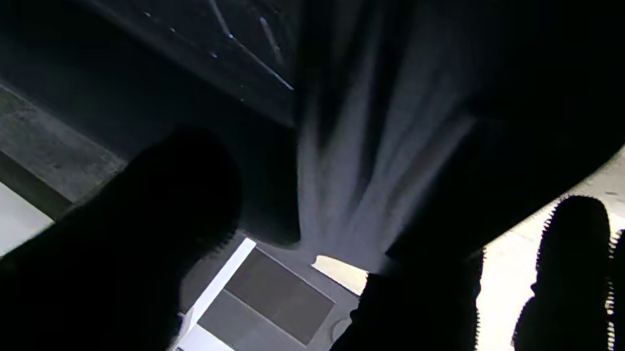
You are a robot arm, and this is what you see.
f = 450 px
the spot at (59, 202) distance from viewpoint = 51.7 centimetres.
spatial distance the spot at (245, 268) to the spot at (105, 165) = 20.5 centimetres.
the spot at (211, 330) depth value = 47.1 centimetres.
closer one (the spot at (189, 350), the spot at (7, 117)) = The spot at (189, 350).
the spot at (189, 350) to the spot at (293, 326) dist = 10.6 centimetres.
